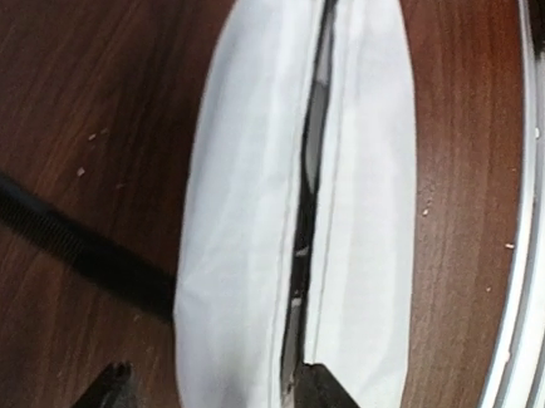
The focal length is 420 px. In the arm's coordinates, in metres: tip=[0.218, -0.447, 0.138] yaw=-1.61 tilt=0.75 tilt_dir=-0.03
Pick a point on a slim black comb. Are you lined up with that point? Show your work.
Slim black comb: at (104, 263)
Spot straight below the gripper: (217, 370)
Offset right in the picture ≈ -0.063 m
Offset up in the picture ≈ 0.041 m
Picture right, in the arm's axes = (cos(yaw), sin(yaw)) = (cos(-1.61), sin(-1.61)) = (-0.039, -0.999)
Picture up, in the arm's axes = (-sin(yaw), cos(yaw)) = (0.999, -0.039)
Move = offset right × picture right + offset up × picture up = -0.063 × (-0.039, -0.999) + 0.041 × (0.999, -0.039) = (0.043, 0.061) m
New position = tip + move = (0.218, -0.447) + (0.043, 0.061) = (0.261, -0.386) m
Distance to move = √(0.043² + 0.061²) = 0.075 m
Lined up (within 0.02 m)? 0.075 ≥ 0.02, so no
